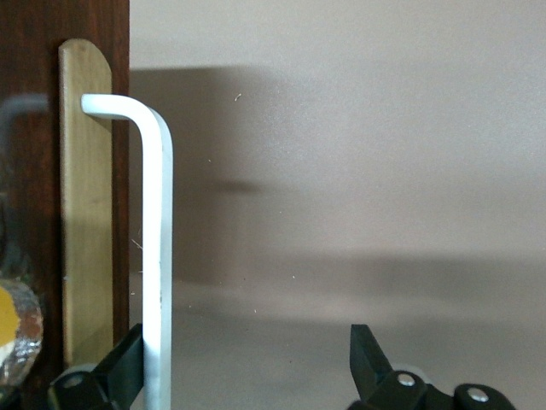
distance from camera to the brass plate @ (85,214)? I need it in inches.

The camera is 5.0 in from the brass plate @ (85,214).

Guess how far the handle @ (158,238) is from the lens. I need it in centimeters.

Close to 12.4 cm.

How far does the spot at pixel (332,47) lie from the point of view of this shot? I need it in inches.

About 9.9 in from the camera.

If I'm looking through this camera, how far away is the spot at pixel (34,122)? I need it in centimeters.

It's roughly 11.0 cm from the lens.

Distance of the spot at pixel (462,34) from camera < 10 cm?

nope

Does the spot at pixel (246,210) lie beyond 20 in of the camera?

nope

